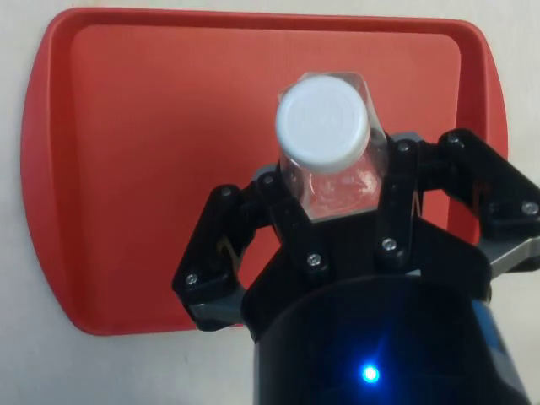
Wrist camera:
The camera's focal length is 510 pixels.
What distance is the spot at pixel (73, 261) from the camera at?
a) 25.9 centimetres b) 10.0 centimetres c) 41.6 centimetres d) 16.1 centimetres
c) 41.6 centimetres

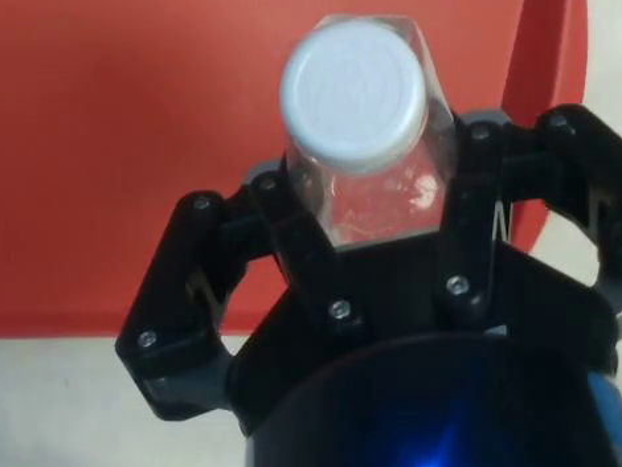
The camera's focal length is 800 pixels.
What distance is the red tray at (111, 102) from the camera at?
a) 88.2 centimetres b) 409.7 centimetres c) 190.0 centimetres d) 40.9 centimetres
d) 40.9 centimetres

